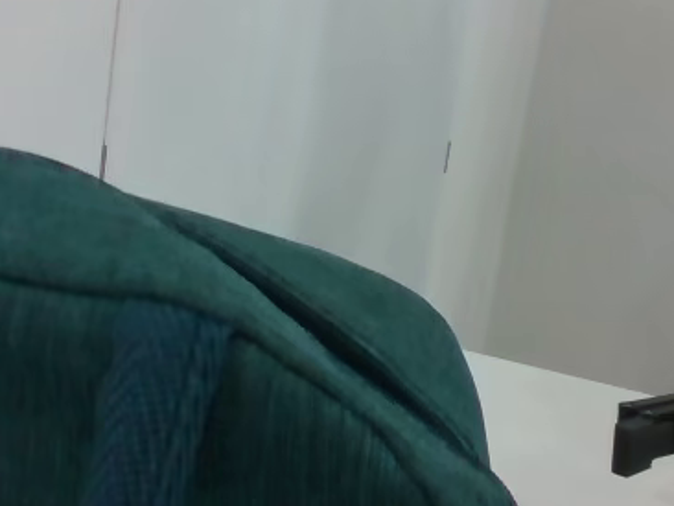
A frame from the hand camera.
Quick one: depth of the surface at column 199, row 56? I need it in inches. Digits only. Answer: 32.2
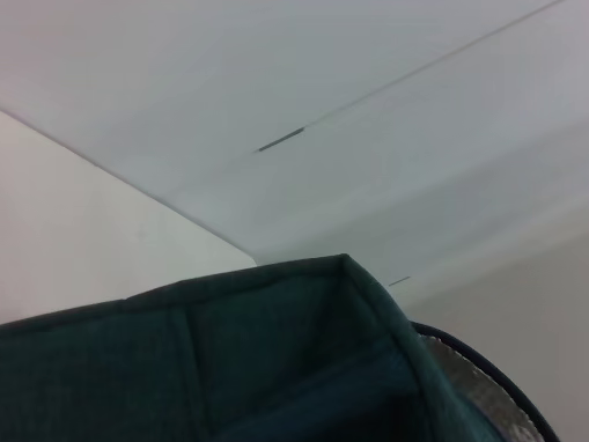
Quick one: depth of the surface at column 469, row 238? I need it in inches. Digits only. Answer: 44.2
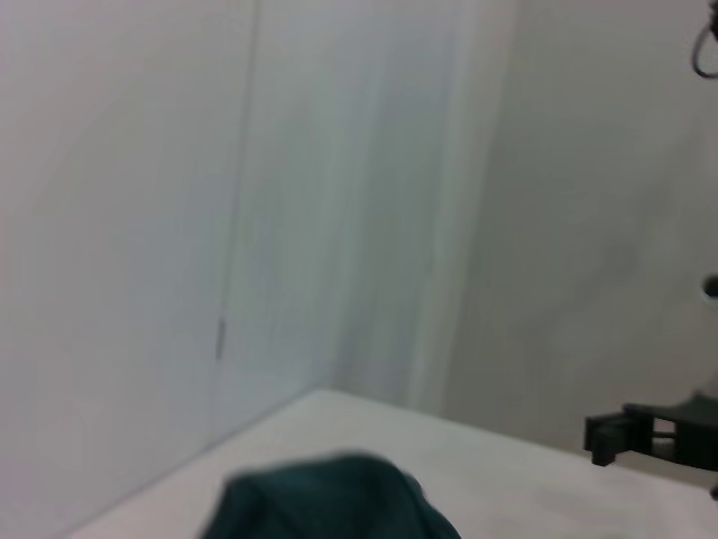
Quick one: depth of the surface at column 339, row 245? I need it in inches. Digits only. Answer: 35.1
